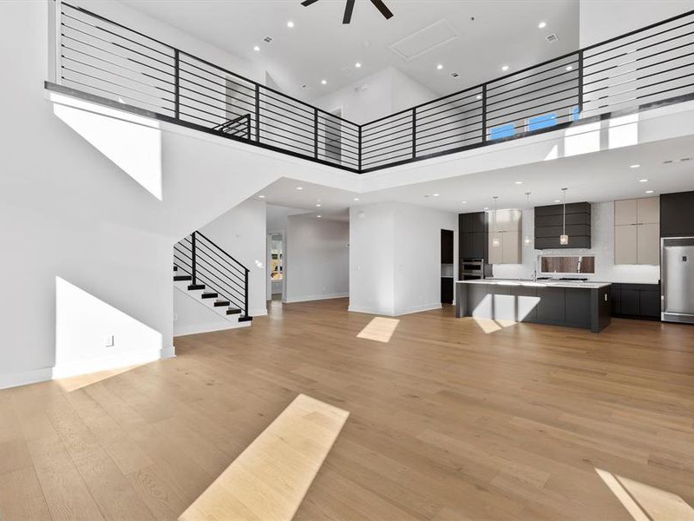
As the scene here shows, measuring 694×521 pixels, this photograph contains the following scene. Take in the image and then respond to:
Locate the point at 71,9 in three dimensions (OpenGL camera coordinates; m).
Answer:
(-4.52, 4.12, -6.00)

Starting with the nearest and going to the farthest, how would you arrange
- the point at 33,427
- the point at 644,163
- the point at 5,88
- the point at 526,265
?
the point at 33,427
the point at 5,88
the point at 644,163
the point at 526,265

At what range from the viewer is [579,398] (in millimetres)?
3283

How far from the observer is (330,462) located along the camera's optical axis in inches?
89.0

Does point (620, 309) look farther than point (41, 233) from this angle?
Yes

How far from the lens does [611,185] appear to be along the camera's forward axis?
6563mm

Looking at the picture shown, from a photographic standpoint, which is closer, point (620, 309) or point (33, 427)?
point (33, 427)

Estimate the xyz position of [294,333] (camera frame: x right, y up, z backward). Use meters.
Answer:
(-0.96, -1.34, -6.60)

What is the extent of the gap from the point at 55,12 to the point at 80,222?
99.9 inches

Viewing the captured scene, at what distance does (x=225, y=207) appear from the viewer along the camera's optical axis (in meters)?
5.49

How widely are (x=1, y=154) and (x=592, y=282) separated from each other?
967 cm

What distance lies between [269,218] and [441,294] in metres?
6.22

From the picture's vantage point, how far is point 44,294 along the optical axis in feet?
13.2

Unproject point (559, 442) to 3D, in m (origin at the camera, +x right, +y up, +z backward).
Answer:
(1.51, -1.29, -2.46)

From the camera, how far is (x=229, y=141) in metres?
5.45

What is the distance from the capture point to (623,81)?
17.6 ft

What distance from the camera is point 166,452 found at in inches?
95.8

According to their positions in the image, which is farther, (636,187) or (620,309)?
(620,309)

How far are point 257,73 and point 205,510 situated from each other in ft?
30.6

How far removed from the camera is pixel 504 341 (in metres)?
5.62

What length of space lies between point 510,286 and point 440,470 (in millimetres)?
6182

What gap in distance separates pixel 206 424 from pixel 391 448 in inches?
59.2

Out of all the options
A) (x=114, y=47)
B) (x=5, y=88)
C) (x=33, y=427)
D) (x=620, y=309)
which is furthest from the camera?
(x=620, y=309)
